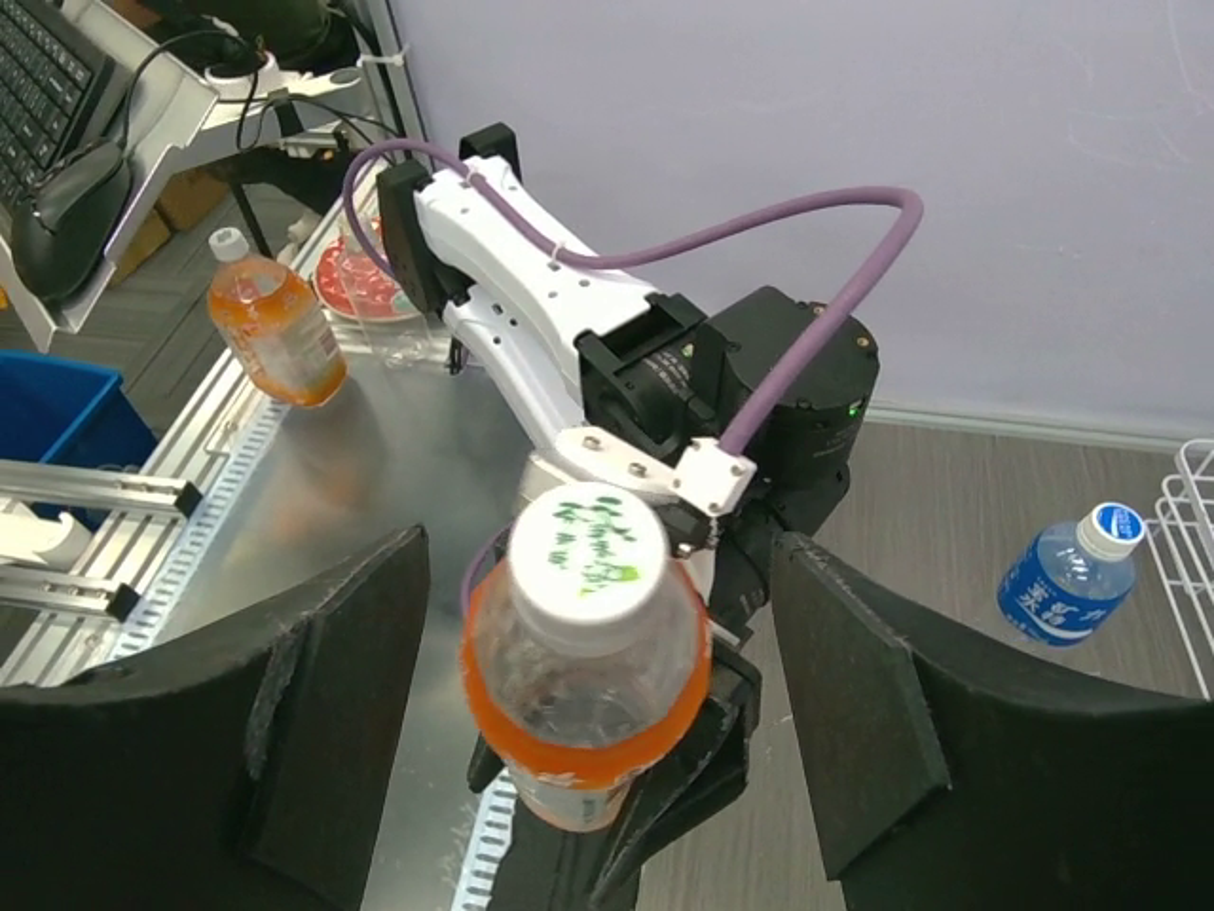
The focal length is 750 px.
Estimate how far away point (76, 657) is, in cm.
66.6
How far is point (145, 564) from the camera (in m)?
0.721
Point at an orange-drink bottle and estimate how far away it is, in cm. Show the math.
Position in the image: (268, 314)
Edges: (216, 231), (324, 403)
Apparent size = √((324 - 216)² + (403 - 231)²) = 203 px
True size ≈ 20.4 cm
Distance from the camera = focal length × true size / apparent size = 750 × 20.4 / 203 = 75.4 cm
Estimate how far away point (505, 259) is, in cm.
41.8
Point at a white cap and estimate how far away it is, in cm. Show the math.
Position in the image: (588, 555)
Edges: (547, 644), (616, 488)
Apparent size = √((616 - 547)² + (644 - 488)²) = 171 px
True size ≈ 3.1 cm
Distance from the camera = focal length × true size / apparent size = 750 × 3.1 / 171 = 13.6 cm
